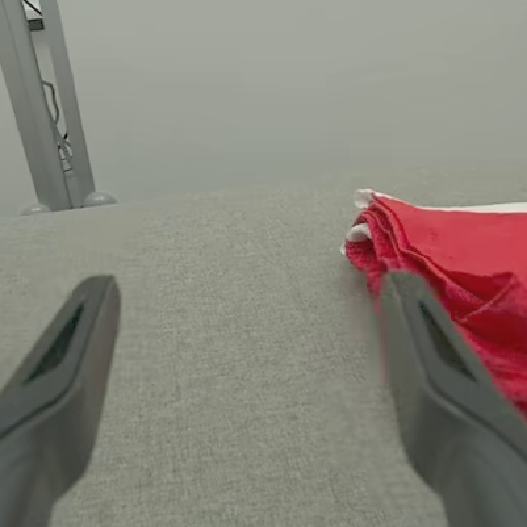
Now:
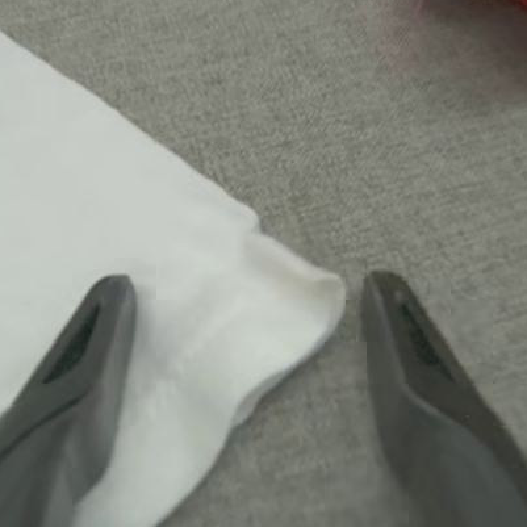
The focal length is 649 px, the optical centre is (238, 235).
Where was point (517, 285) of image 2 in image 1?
out of view
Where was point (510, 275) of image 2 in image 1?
[427, 524]
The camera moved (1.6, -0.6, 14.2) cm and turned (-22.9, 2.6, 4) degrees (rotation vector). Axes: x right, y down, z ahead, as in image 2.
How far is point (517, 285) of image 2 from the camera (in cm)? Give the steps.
Match in image 1: out of view, so can't triangulate
Depth: about 9.6 cm
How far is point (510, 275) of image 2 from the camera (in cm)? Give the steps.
Match in image 1: (427, 524)
Lens distortion: small
Corrected for the turn = (427, 524) rotated by (22.9, -2.6, -4) degrees = (390, 235)
Disparity in x = 390 - 510 = -120 px
Pixels from centre = 390 - 238 = 152 px
Depth = (focal length * move right - pixels from centre * move ahead) / disparity = (649 * 1.6 - 152 * 14.2) / (-120) = (1038.4 - 2158.4) / (-120) = -1120 / (-120) = 9.3 cm
